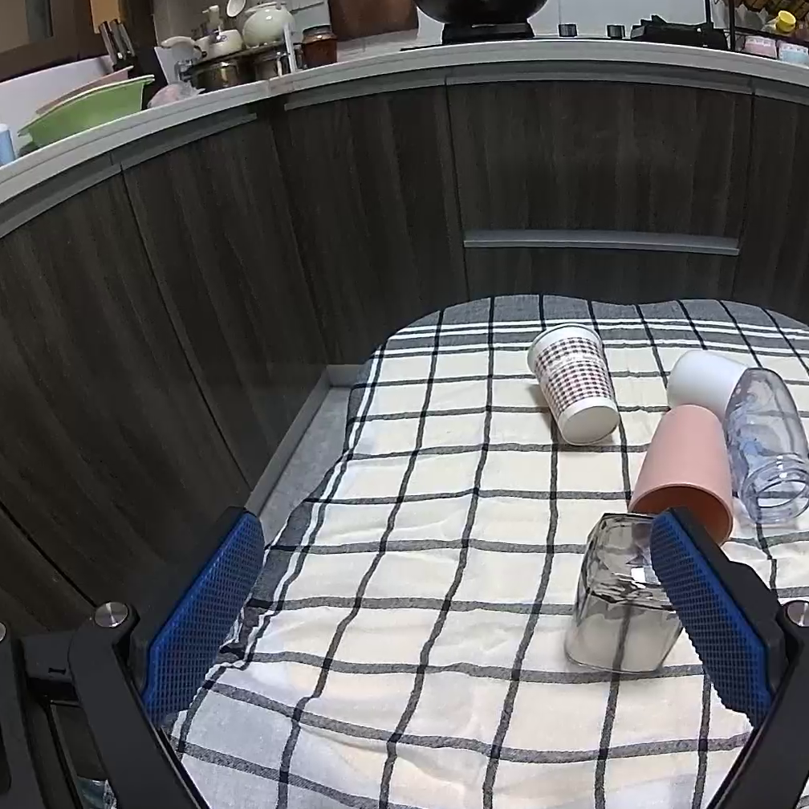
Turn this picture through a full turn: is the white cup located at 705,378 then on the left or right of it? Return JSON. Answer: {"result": "right"}
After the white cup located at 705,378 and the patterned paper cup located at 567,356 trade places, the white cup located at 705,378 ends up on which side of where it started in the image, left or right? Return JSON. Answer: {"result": "left"}
